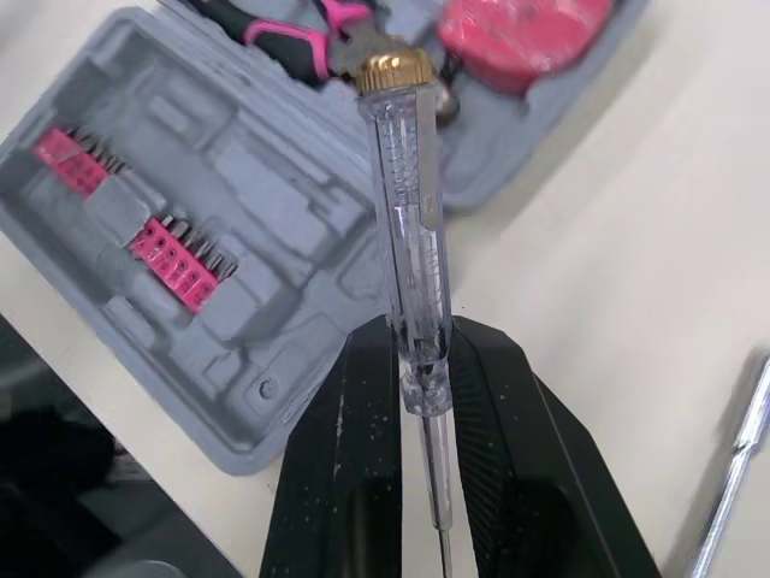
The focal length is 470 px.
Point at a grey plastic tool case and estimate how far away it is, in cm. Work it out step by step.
Pixel: (234, 149)
Endpoints: (104, 340), (314, 91)
Size in pixels = √((314 − 104)² + (340 − 91)²) = 326 px
True size ≈ 13.5 cm
Depth = focal length × true size ÷ size in pixels = 470 × 13.5 ÷ 326 = 19.5 cm
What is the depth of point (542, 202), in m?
0.180
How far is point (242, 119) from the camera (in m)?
0.201
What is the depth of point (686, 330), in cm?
16.6
